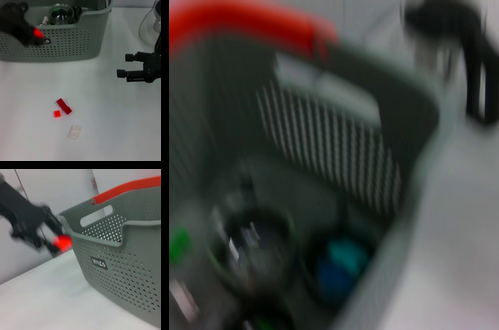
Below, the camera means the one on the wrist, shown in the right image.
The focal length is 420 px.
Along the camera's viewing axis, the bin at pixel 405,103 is 314 millimeters out.
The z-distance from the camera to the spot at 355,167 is 416 millimeters.
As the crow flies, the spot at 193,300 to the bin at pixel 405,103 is 265 millimeters.
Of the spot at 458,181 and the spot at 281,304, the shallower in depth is the spot at 281,304.
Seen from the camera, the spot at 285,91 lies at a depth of 399 millimeters.
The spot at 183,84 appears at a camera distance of 390 millimeters.
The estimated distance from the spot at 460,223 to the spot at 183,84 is 302 millimeters.
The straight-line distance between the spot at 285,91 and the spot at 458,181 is 207 millimeters.
